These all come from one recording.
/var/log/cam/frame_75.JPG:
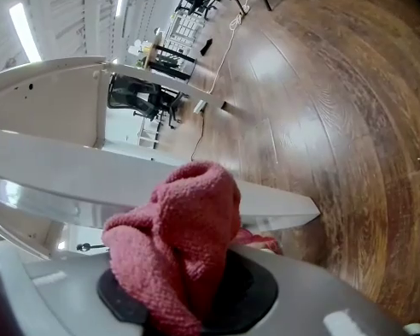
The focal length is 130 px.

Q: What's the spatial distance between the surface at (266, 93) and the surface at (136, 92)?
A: 159.0 centimeters
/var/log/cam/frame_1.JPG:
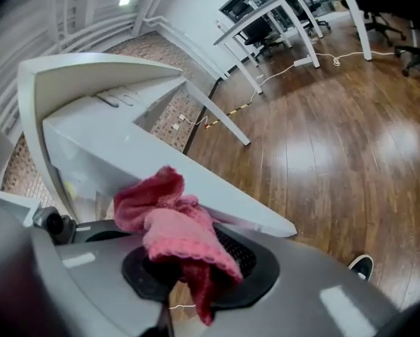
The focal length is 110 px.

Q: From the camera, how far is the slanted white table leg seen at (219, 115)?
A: 76.2 centimeters
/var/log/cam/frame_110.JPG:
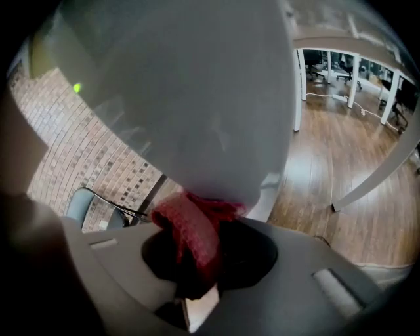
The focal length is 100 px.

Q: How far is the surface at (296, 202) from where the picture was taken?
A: 46.9 centimeters
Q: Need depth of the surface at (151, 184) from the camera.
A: 104.7 centimeters
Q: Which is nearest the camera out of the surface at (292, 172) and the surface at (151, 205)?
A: the surface at (292, 172)
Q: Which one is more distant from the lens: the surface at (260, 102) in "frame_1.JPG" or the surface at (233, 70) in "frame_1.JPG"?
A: the surface at (233, 70) in "frame_1.JPG"
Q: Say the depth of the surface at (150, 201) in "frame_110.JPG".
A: 106.0 centimeters
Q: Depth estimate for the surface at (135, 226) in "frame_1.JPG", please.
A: 7.7 centimeters
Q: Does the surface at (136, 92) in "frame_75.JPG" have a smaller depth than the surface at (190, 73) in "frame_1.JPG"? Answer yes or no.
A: yes
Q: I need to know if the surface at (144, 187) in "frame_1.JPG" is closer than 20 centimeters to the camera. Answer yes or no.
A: yes
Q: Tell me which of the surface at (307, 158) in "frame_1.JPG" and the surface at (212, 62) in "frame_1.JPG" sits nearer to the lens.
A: the surface at (307, 158) in "frame_1.JPG"
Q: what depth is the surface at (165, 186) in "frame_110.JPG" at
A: 111.2 centimeters
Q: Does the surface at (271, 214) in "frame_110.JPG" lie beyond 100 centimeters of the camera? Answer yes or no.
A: no
